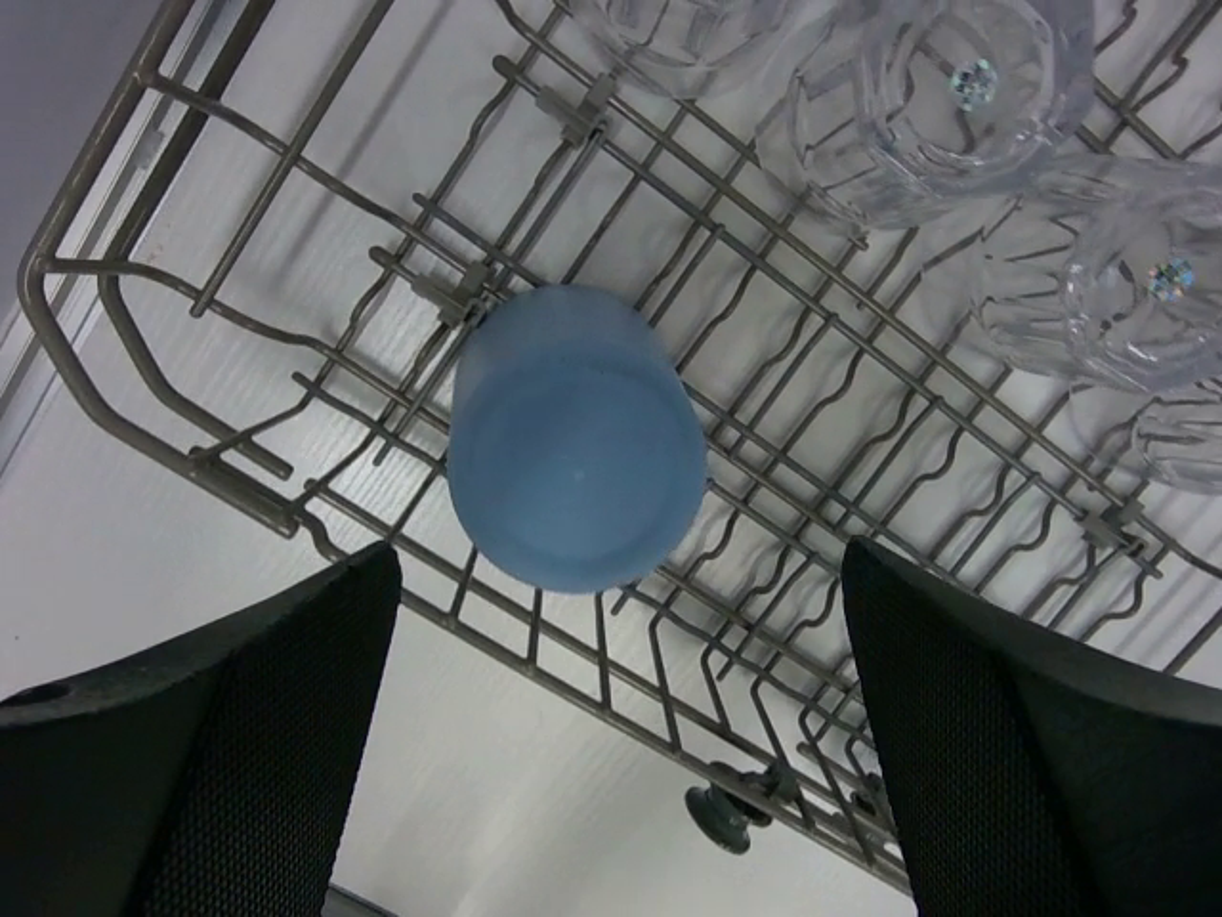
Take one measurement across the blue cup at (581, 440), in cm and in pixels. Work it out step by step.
True size ≈ 5.8 cm
Edge pixels: (451, 440), (703, 440)
Size in pixels = 703 - 451 = 252 px
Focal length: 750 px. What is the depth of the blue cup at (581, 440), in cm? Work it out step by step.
Depth = focal length · true size / size in pixels = 750 · 5.8 / 252 = 17.3 cm
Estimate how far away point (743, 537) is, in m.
0.327
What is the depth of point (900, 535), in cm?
33.1
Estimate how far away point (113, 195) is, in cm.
27.8
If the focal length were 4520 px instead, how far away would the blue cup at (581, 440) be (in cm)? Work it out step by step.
Depth = focal length · true size / size in pixels = 4520 · 5.8 / 252 = 104.0 cm
